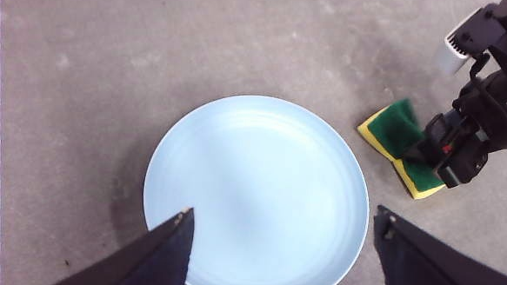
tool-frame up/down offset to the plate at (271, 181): down 101 mm
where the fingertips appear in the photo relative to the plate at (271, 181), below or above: below
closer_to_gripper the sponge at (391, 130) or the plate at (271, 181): plate
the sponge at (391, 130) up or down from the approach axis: down
